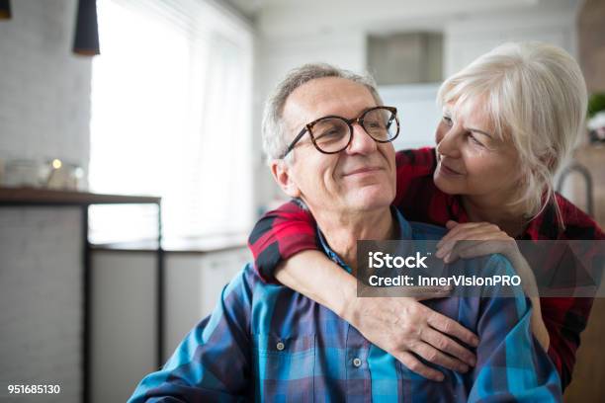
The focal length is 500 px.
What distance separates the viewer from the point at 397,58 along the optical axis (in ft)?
13.1

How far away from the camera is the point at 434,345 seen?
30.0 inches

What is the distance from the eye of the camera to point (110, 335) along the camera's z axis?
232cm

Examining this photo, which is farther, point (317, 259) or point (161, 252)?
point (161, 252)

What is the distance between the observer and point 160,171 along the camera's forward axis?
9.85 ft

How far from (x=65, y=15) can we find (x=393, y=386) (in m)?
2.12

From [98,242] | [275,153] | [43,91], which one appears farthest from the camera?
[98,242]

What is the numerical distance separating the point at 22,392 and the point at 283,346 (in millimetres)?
1217

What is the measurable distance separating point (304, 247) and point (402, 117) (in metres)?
2.40

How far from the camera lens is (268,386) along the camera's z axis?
3.01 feet

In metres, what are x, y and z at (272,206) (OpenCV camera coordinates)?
(-0.24, 0.04, 4.05)

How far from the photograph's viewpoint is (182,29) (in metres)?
3.17

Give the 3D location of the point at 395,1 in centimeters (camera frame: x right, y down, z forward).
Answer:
(69, -147, 368)

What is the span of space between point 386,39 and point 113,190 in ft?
8.42

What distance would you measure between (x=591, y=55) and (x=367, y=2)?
5.16 feet

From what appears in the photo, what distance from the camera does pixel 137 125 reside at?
9.03 ft

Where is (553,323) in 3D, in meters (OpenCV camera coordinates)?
(0.43, 0.21, 0.86)

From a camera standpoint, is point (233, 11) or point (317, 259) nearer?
point (317, 259)

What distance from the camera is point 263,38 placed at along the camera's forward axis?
416cm

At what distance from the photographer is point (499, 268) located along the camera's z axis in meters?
0.77

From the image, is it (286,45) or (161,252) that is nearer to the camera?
(161,252)

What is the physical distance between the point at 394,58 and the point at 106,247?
2.70 meters

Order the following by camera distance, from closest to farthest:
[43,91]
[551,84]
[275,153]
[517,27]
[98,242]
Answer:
[551,84], [275,153], [43,91], [98,242], [517,27]
